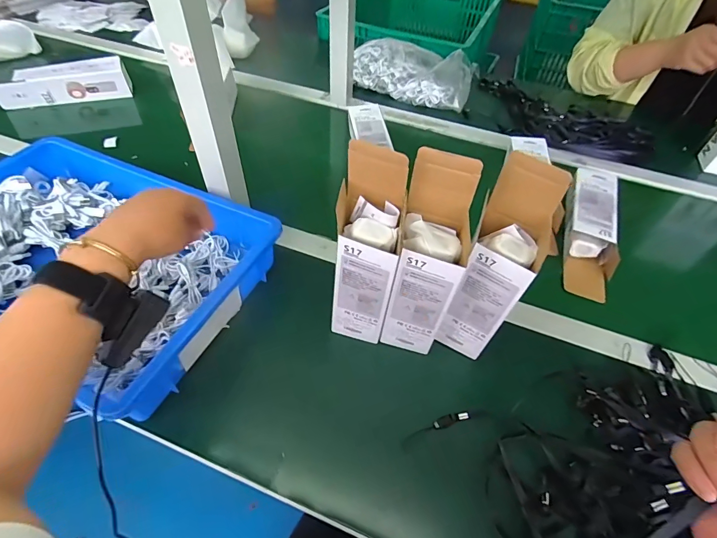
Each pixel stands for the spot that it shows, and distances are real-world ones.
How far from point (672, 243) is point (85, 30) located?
5.560 feet

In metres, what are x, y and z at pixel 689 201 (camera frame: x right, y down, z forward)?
(0.692, -0.141, 0.793)

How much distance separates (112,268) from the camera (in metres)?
0.30

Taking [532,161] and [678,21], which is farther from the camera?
[678,21]

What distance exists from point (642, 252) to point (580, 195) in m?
0.54

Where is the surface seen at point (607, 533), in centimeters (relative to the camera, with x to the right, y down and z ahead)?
(23.6, 25.0, 36.0)

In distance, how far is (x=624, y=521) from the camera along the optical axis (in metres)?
0.36

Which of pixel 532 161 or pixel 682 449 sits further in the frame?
pixel 532 161

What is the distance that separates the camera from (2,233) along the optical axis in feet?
1.68

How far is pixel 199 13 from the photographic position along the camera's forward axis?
15.49 inches

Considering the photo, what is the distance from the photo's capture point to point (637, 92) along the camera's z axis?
950 millimetres

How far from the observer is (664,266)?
1004 millimetres

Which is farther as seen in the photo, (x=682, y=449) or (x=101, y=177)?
(x=101, y=177)

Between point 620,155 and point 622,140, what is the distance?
0.04 metres

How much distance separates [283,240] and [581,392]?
43.7 cm

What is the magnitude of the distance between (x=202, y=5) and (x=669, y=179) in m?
0.88

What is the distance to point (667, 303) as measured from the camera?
3.533ft

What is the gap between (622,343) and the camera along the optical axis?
20.00 inches

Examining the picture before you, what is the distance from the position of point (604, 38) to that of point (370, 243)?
0.96 metres

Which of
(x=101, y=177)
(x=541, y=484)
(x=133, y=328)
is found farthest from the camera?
(x=101, y=177)

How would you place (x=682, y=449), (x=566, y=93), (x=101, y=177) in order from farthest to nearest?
1. (x=566, y=93)
2. (x=101, y=177)
3. (x=682, y=449)

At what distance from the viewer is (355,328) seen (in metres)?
0.47

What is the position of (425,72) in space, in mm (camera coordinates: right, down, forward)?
(162, -477, 921)
